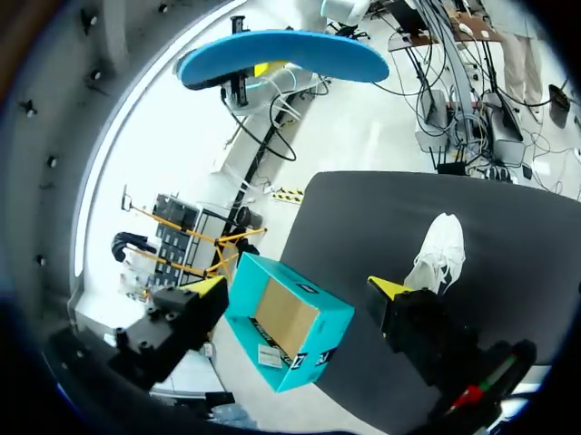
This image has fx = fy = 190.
The depth of the point at [233, 264] is 2.5m.
When the open teal shoebox at [290, 327] and the white shoe at [440, 255] are compared by distance to the camera, the closer is the white shoe.
A straight line from the open teal shoebox at [290, 327] to the point at [384, 149] would be 1.5m long.
